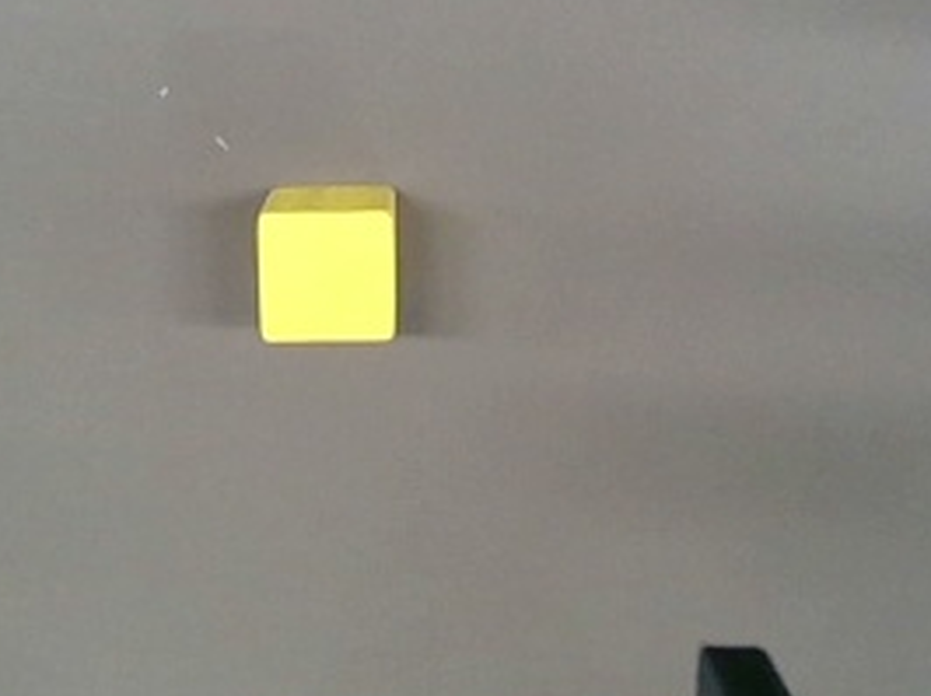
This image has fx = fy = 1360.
Prompt: Do you have the block in sight?
Response: yes

